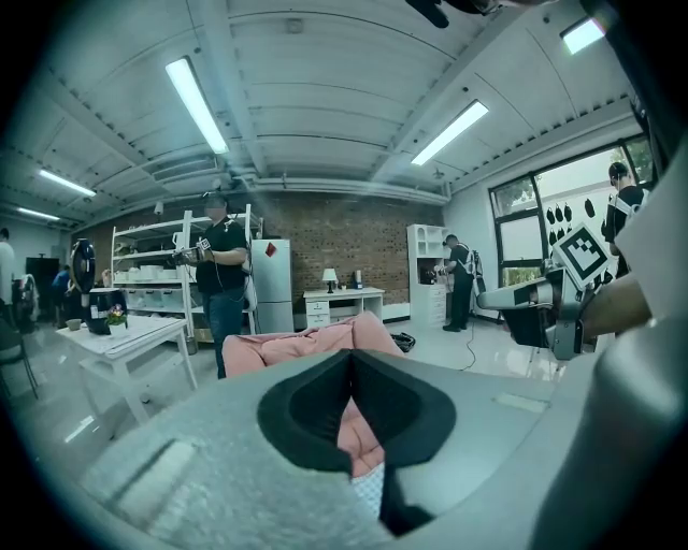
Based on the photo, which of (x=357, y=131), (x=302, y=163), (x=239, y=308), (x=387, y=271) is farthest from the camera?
(x=387, y=271)

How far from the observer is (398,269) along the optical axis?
10.553ft

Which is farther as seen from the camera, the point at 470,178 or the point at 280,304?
the point at 470,178

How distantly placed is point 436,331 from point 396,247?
1765mm

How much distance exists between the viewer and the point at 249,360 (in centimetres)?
42.3

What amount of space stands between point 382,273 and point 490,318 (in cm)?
228.8

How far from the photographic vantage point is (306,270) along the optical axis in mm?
2780

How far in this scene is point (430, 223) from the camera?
11.374ft

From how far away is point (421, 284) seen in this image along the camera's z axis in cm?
290.5

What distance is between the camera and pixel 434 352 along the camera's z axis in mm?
1789

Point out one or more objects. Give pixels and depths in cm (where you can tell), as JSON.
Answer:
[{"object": "cushion", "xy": [289, 347], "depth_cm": 51.5}, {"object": "cloth", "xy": [370, 489]}]

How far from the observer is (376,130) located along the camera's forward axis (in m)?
1.796

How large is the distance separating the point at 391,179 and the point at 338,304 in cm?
264.0

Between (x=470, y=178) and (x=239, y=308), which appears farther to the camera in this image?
(x=470, y=178)

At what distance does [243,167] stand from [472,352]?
14.068 ft

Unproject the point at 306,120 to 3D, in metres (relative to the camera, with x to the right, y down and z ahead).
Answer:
(-0.512, -1.857, 1.572)

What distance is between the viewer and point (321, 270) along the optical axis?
9.338 ft

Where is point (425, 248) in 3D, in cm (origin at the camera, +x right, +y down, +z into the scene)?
(154.7, -40.9, 305.8)
